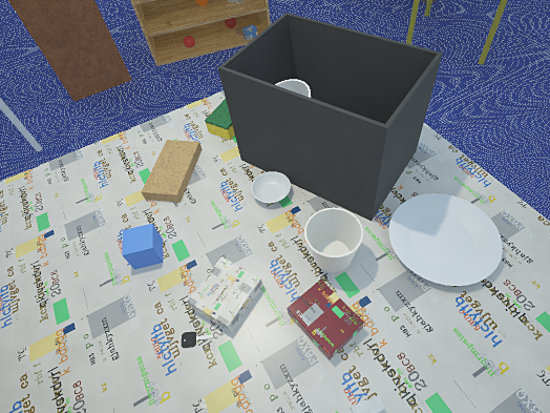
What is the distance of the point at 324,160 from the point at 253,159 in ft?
0.615

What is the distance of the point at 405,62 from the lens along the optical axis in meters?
0.627

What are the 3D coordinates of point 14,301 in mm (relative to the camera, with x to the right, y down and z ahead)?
(-439, 159, 655)

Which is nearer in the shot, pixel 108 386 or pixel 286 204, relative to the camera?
pixel 108 386

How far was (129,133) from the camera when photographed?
2.896 feet

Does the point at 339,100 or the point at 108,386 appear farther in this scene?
the point at 339,100

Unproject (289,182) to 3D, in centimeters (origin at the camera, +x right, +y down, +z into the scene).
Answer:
(2.7, -4.6, 72.2)

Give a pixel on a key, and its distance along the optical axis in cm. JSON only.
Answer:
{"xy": [192, 338], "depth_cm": 58.0}

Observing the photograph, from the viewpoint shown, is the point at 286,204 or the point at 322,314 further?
the point at 286,204

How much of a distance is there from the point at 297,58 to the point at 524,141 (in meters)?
1.275

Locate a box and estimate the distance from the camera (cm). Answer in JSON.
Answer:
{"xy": [226, 293], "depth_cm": 59.0}

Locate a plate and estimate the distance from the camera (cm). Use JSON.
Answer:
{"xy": [445, 240], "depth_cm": 63.0}

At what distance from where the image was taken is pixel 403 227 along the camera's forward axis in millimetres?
646

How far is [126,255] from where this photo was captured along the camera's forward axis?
2.066 feet

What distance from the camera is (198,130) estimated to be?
0.865m

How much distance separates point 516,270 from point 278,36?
57.9 cm

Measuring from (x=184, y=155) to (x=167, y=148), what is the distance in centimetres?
4.5

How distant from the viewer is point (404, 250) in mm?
618

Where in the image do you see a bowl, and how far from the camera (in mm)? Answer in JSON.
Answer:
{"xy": [271, 187], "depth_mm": 738}

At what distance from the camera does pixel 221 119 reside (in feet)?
2.703

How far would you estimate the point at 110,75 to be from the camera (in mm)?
2026
